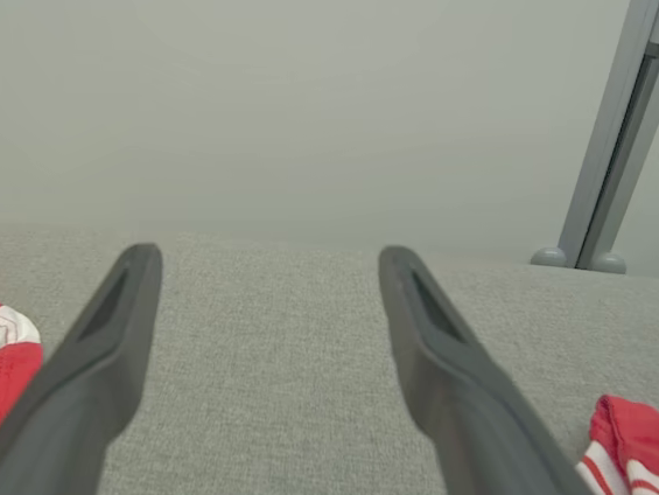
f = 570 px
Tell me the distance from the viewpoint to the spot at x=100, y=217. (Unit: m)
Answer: 0.736 meters
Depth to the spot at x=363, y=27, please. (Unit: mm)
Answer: 608 millimeters
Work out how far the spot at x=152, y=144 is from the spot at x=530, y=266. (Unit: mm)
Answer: 471 millimeters
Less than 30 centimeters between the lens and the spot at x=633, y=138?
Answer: No
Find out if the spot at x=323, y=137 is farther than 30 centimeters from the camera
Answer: Yes
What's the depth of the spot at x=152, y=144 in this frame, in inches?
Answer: 27.0 inches
